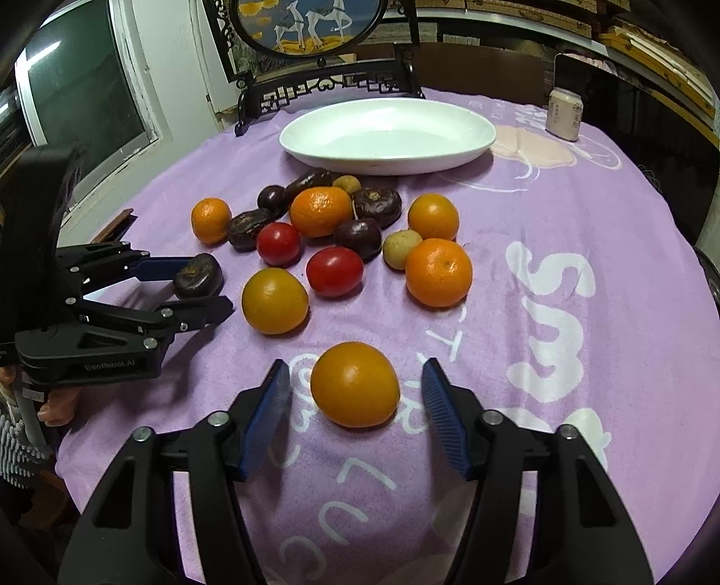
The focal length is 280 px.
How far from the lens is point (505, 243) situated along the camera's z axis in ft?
0.579

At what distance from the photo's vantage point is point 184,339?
0.158 meters

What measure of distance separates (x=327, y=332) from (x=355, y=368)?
1.98 inches

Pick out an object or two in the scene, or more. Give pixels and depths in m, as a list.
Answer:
- plate (386, 134): 0.315 m
- dark fruit (197, 276): 0.168 m
- yellow-orange fruit (355, 384): 0.100 m

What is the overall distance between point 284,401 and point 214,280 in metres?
0.105

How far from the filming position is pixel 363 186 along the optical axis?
24.0cm

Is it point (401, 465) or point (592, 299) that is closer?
point (401, 465)

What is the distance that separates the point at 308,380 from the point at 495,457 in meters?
0.097

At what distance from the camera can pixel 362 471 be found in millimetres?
102

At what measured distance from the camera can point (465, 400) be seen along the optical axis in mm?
86

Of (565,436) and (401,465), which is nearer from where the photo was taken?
(565,436)

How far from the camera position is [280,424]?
0.395 feet

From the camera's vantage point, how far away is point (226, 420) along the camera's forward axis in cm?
7.2

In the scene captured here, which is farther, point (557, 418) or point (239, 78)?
point (239, 78)

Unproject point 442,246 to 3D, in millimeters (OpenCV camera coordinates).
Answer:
(46, -26, 142)

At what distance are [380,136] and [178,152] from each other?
1.285 meters

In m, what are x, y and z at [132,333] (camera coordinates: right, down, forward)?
(-0.112, 0.020, 0.104)

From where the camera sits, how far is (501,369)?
0.400 ft
